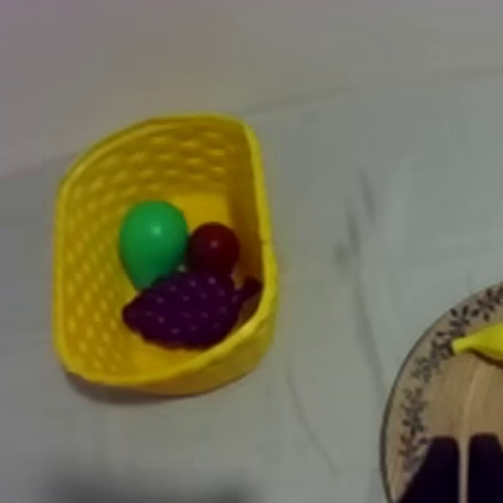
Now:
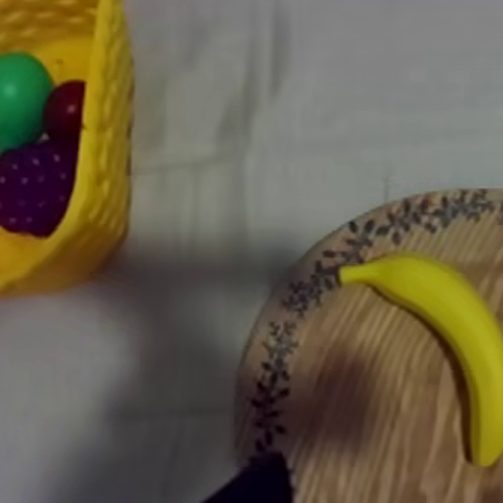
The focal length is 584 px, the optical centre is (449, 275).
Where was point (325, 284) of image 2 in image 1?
[440, 356]
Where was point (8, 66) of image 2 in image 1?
[151, 211]
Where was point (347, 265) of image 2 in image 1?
[456, 338]
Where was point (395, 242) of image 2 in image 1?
[485, 320]
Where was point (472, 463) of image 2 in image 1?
out of view
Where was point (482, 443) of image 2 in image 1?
out of view
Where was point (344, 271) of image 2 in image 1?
[455, 343]
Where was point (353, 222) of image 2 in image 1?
[453, 309]
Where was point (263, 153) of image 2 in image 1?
[373, 270]
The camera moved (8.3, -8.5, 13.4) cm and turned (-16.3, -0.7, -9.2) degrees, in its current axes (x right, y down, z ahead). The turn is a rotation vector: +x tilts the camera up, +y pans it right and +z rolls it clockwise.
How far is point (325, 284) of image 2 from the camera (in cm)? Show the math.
Match in image 1: (440, 356)
Lens distortion: small
Without the rotation = (440, 356) rotated by (16.3, 0.7, 9.2) degrees = (448, 188)
Shift in x = 448 − 325 = 123 px
Pixels from centre = 448 − 449 = -1 px
Depth = (focal length × move right − pixels from centre × move ahead) / shift = (584 × 8.3 − (-1) × 13.4) / 123 = (4847.2 − (-13.4)) / 123 = 4860.6 / 123 = 39.5 cm
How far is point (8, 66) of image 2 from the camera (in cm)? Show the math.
Match in image 1: (151, 211)
Lens distortion: too large to triangulate
Depth by eye ≈ 32.0 cm
